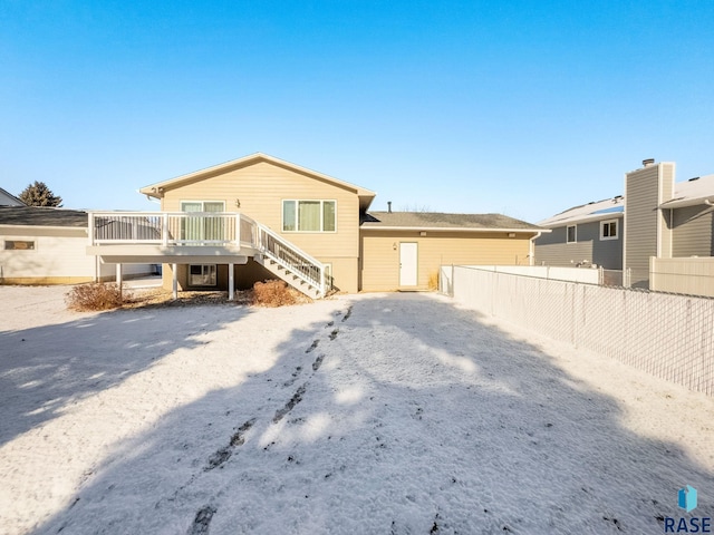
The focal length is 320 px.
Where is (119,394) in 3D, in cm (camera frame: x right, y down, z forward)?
(-297, 159, 397)

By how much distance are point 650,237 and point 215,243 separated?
17663mm

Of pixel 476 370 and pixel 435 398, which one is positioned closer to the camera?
pixel 435 398

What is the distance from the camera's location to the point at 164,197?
42.7 feet

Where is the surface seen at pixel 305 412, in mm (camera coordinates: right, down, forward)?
(-566, 1588, 3449)

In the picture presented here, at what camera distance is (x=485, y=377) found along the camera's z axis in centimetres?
438

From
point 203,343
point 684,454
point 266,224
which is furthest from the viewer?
point 266,224

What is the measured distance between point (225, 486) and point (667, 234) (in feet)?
59.5

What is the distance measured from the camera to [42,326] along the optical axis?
7.49m

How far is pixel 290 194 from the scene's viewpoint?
1330 centimetres

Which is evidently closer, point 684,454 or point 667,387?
point 684,454

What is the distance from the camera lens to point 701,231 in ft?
40.1

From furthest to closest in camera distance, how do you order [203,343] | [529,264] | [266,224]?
[529,264] > [266,224] > [203,343]

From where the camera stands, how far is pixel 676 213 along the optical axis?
13.2 metres

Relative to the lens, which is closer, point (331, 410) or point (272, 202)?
point (331, 410)

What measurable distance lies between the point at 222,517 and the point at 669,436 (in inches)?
154

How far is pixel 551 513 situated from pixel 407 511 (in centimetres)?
95

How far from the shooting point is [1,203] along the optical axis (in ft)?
78.4

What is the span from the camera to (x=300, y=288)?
1141cm

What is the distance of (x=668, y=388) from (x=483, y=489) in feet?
11.2

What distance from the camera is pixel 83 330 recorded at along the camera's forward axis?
7.05 m

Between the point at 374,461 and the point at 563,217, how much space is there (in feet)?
75.7

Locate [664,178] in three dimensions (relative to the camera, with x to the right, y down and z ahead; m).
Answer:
(13.02, -3.76, 13.40)
